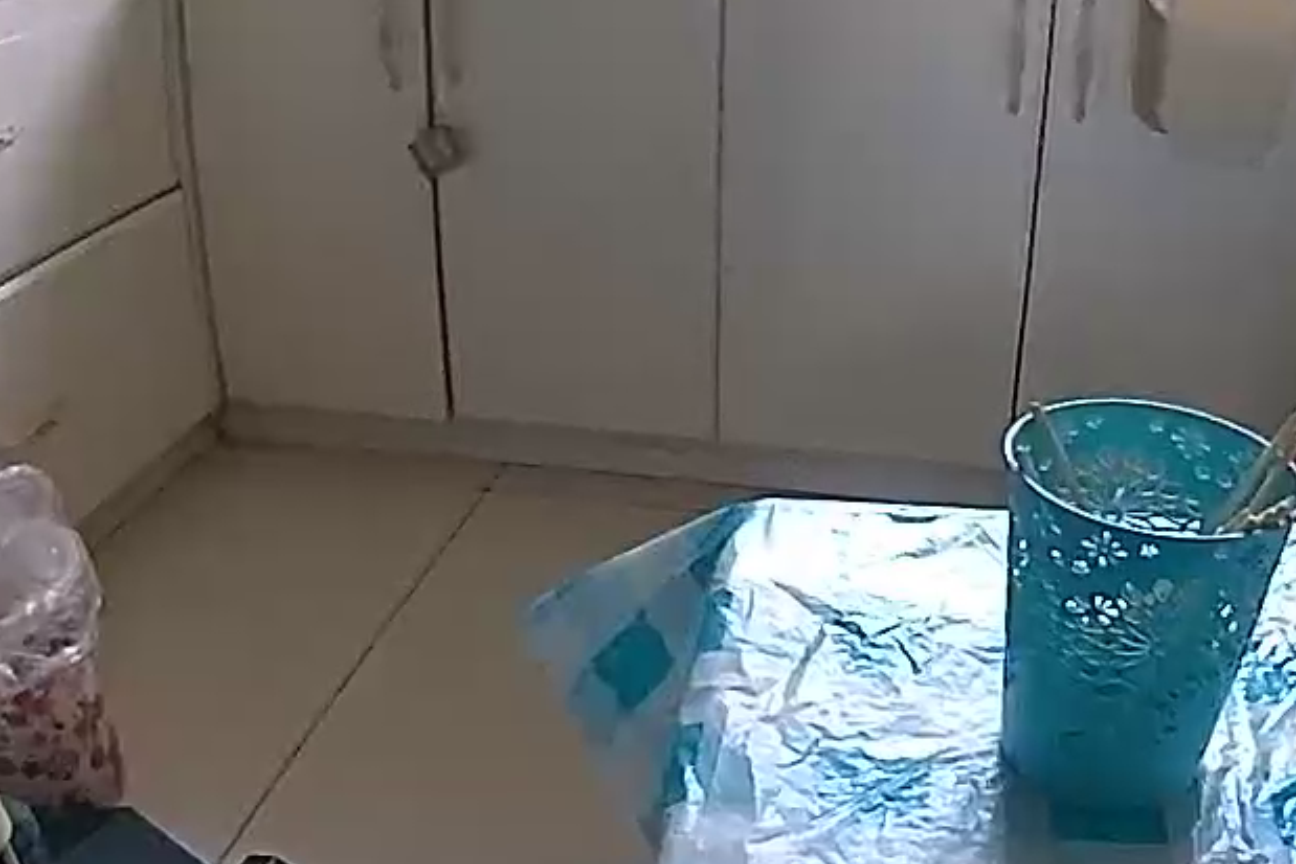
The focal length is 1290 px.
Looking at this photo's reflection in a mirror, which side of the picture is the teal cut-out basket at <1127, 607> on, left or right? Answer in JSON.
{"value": "left"}
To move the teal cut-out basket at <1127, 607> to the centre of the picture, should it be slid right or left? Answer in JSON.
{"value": "left"}
